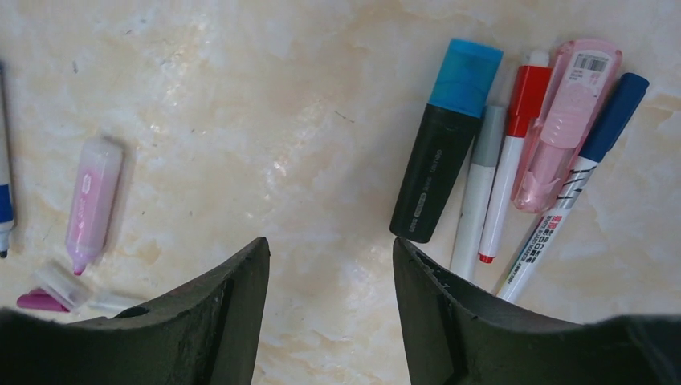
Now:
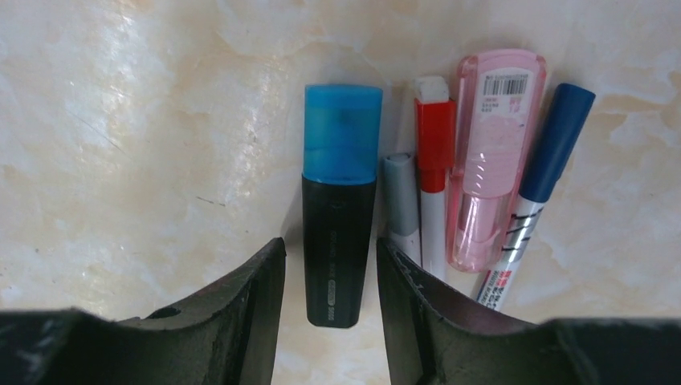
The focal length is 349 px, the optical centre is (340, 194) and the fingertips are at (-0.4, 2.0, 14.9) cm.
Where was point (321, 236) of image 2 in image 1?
[427, 153]
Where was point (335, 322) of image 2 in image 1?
[413, 235]
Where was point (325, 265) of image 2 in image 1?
[422, 179]
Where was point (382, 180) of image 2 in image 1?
[481, 120]
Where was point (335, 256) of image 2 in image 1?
[434, 171]
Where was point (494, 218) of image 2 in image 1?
[557, 167]
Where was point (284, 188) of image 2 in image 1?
[403, 117]
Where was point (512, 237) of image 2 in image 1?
[567, 187]
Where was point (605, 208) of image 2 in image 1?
[644, 186]
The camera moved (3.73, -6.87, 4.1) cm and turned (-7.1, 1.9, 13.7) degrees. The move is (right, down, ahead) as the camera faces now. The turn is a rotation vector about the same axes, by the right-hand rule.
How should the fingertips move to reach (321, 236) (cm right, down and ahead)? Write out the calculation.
Same point in image 1: (427, 153)
Lens distortion: small
Without the rotation = (427, 153) rotated by (7.1, -1.9, -13.7) degrees = (399, 90)
Disparity in y = 90 - 236 = -146 px
Pixels from centre = 90 - 194 = -104 px
Depth = (focal length * move down - pixels from centre * move ahead) / disparity = (349 * (-6.87) - (-104) * 4.1) / (-146) = (-2397.63 - (-426.4)) / (-146) = -1971.23 / (-146) = 13.5 cm
Right of the camera = (x - centre x) * depth / focal length = (321 - 340) * 13.5 / 349 = -0.7 cm
Down from the camera = (y - centre y) * depth / focal length = (236 - 194) * 13.5 / 349 = 1.6 cm
From the fingertips = (right, down, depth) - fingertips = (-0.7, 1.6, 13.5) - (-0.4, 2.0, 14.9) = (-0.3, -0.4, -1.4) cm
Between the fingers? maybe
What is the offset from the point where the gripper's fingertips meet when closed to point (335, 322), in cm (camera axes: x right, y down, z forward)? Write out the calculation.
Same point in image 1: (413, 235)
Lens distortion: small
Without the rotation = (413, 235) rotated by (7.1, -1.9, -13.7) degrees = (403, 175)
Disparity in y = 175 - 322 = -147 px
Pixels from centre = 175 - 194 = -19 px
Depth = (focal length * move down - pixels from centre * move ahead) / disparity = (349 * (-6.87) - (-19) * 4.1) / (-147) = (-2397.63 - (-77.9)) / (-147) = -2319.73 / (-147) = 15.8 cm
Right of the camera = (x - centre x) * depth / focal length = (335 - 340) * 15.8 / 349 = -0.2 cm
Down from the camera = (y - centre y) * depth / focal length = (322 - 194) * 15.8 / 349 = 5.8 cm
From the fingertips = (right, down, depth) - fingertips = (-0.2, 5.8, 15.8) - (-0.4, 2.0, 14.9) = (0.2, 3.8, 0.9) cm
Between the fingers? no
